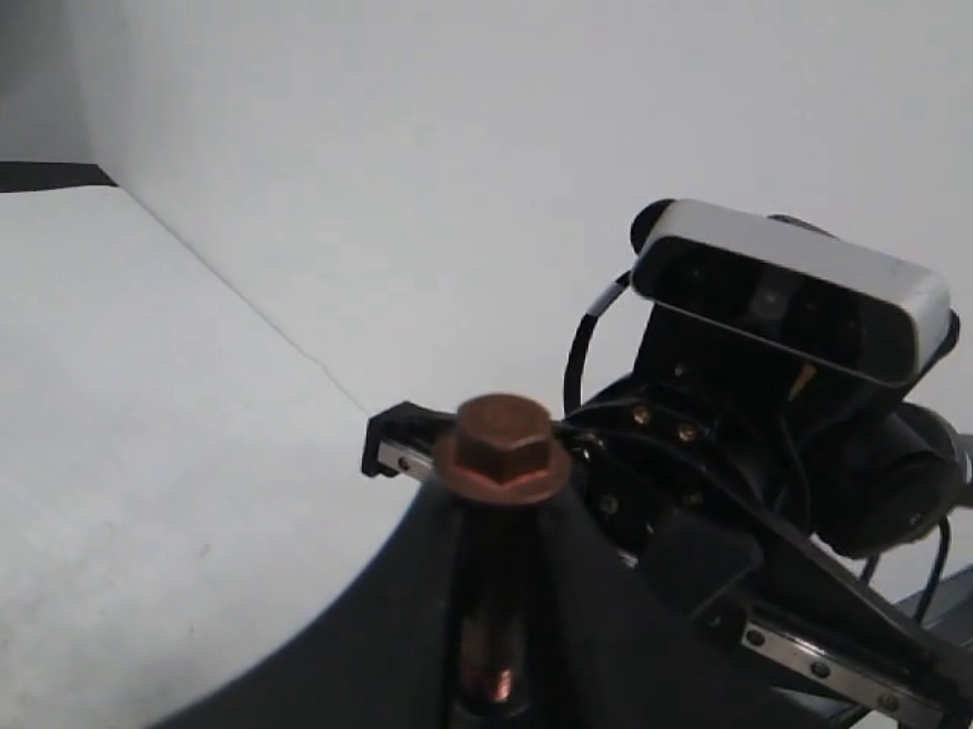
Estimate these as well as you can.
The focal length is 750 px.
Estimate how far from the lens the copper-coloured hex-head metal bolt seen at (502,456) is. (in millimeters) 99 mm
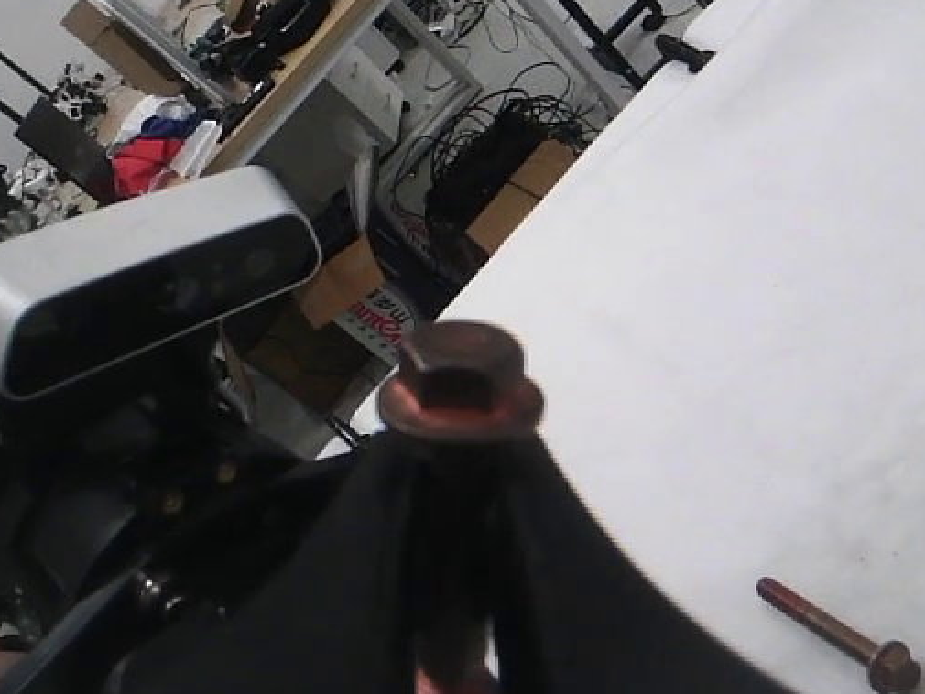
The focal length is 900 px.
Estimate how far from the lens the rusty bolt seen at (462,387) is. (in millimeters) 110 mm
